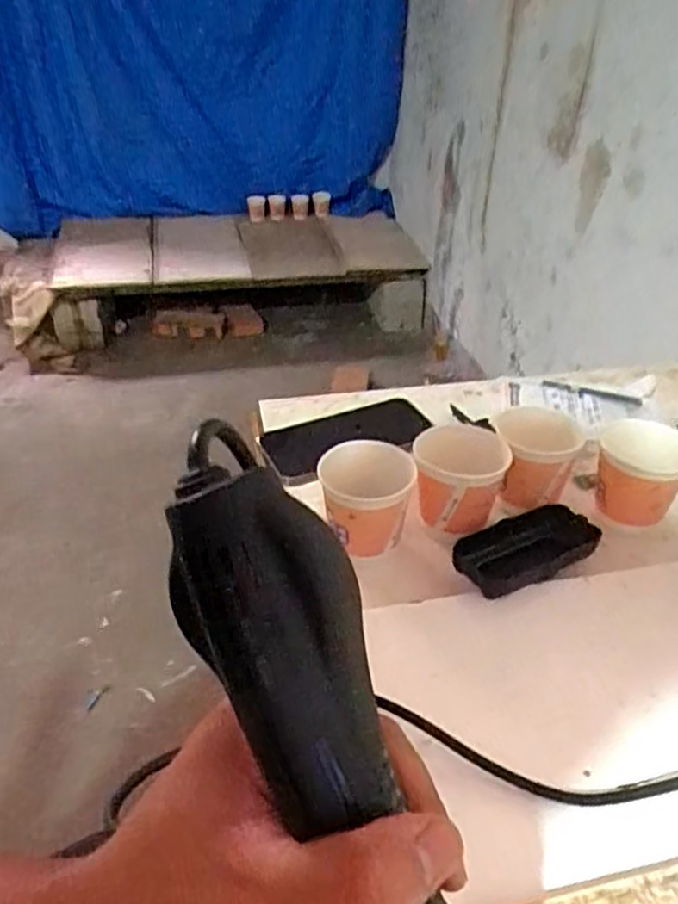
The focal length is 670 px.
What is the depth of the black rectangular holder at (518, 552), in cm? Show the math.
Edge pixels: (460, 573), (594, 524)
Real span ≈ 10.4 cm
Span in the image = √((594 − 460)² + (573 − 524)²) = 143 px
Distance = focal length × real span ÷ span in the image = 670 × 10.4 ÷ 143 = 48.7 cm
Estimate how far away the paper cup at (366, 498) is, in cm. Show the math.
Edge pixels: (366, 439), (366, 558)
Real span ≈ 8.7 cm
Span in the image = 558 − 439 = 119 px
Distance = focal length × real span ÷ span in the image = 670 × 8.7 ÷ 119 = 49.0 cm
